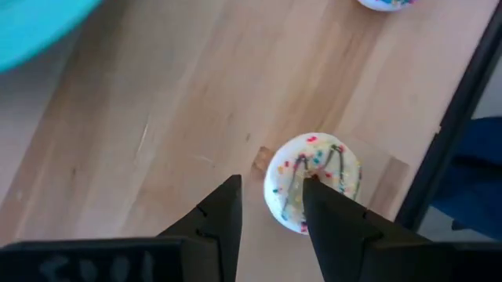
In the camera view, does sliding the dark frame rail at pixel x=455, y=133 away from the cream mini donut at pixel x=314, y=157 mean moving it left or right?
Right
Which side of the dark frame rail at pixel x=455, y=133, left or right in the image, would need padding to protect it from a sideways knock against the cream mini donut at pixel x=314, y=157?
Left
